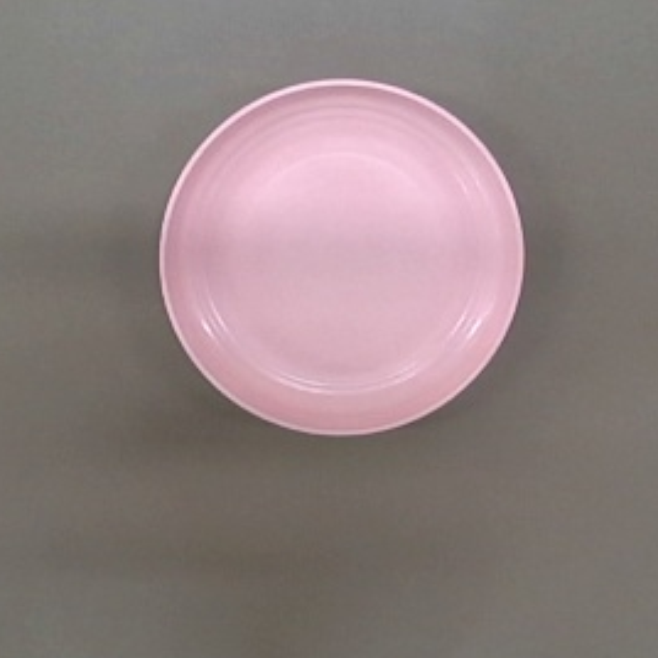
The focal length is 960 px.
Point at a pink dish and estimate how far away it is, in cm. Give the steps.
Pixel: (340, 254)
Edges: (160, 257), (524, 257)
Span in pixels = 524 - 160 = 364 px
Actual span ~ 19.8 cm
Depth = focal length * actual span / span in pixels = 960 * 19.8 / 364 = 52.2 cm
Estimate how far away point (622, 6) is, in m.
0.497
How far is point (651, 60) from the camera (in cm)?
50.7
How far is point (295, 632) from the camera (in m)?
0.618
